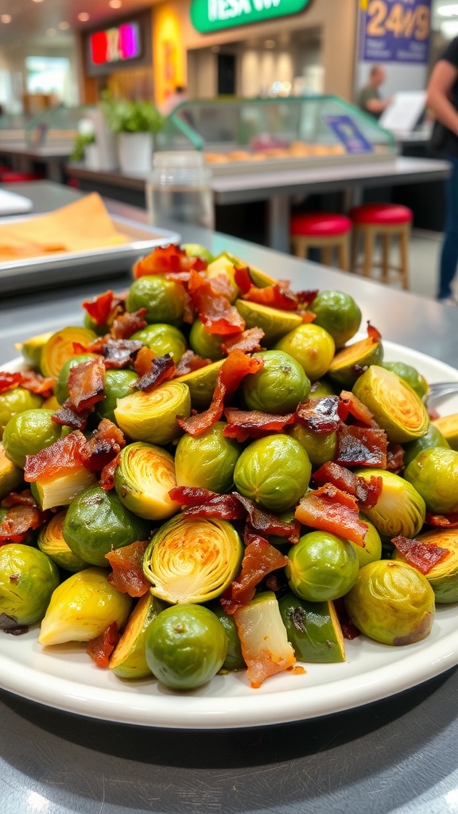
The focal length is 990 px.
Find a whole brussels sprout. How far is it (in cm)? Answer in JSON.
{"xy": [391, 603], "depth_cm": 35.9}
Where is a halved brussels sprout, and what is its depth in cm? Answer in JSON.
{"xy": [192, 560], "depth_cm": 36.7}
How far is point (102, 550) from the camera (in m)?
0.371
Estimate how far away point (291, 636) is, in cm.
36.3
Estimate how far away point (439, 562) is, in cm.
37.5
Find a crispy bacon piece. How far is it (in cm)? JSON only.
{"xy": [222, 391], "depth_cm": 39.9}
